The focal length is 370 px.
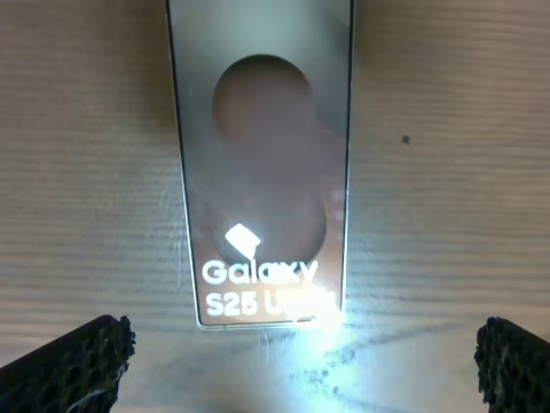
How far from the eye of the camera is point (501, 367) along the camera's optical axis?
84 millimetres

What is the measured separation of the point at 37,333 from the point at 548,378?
0.743 ft

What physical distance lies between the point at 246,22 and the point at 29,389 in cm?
13.9

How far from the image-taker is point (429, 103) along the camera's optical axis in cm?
17.5

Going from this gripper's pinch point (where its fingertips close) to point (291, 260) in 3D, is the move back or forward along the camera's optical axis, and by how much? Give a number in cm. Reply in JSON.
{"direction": "forward", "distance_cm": 9.1}

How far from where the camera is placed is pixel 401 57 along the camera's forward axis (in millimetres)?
168

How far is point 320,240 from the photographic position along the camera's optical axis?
0.604 feet

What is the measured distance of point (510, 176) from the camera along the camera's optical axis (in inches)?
7.40

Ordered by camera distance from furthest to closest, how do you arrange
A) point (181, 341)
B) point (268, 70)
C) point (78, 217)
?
point (181, 341) → point (78, 217) → point (268, 70)

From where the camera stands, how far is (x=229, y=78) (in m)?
0.160

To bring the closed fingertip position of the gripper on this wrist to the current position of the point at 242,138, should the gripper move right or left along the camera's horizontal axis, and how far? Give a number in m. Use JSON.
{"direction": "left", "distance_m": 0.021}

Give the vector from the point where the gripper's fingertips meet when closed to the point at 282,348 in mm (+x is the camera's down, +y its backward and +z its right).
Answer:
(48, -119, -2)

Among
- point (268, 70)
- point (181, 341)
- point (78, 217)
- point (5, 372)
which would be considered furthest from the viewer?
point (181, 341)

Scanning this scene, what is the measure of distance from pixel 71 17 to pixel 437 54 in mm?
160

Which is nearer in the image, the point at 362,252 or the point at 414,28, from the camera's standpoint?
the point at 414,28

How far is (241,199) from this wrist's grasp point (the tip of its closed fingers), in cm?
9.4

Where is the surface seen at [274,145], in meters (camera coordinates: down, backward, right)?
(-0.028, -0.170, 0.000)

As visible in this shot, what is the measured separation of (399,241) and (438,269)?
0.099 feet

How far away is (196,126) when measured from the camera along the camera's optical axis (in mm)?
166

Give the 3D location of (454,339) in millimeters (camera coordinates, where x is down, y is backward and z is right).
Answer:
(81, -219, 110)

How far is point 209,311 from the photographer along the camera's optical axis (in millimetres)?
194

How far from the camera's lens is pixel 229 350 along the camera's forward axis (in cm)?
21.3

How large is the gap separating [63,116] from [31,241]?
64mm

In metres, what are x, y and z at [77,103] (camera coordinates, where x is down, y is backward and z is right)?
(-0.045, -0.169, -0.086)

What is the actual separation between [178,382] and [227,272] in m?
0.081

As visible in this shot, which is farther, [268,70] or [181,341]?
[181,341]

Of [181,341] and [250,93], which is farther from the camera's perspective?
[181,341]
